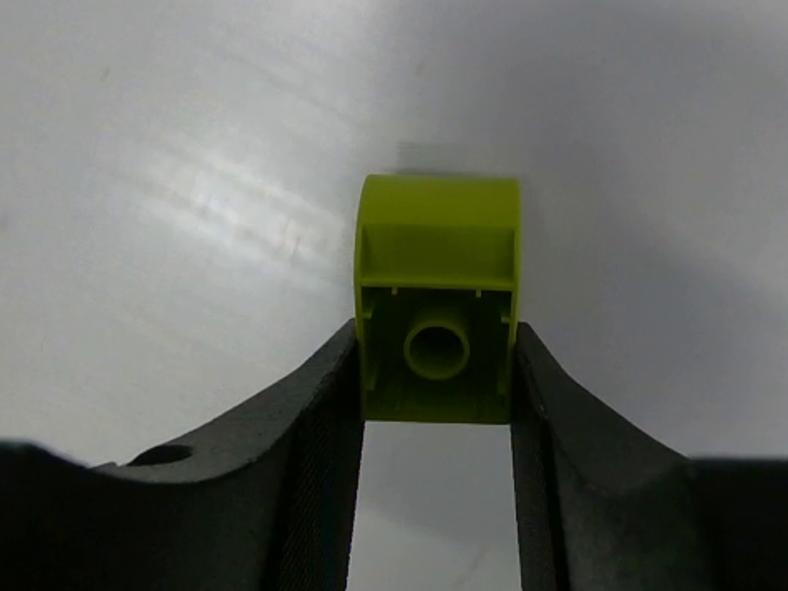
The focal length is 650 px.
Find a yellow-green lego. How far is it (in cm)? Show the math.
Location: (437, 254)
Edge pixels: (431, 420), (440, 176)
Size in pixels = sqrt((440 - 431)^2 + (420 - 176)^2) = 244 px
True size: about 4.9 cm
Distance from the camera = focal length * true size / size in pixels = 650 * 4.9 / 244 = 13.1 cm
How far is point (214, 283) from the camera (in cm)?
15.3
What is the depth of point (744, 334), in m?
0.157
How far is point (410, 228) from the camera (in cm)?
12.1
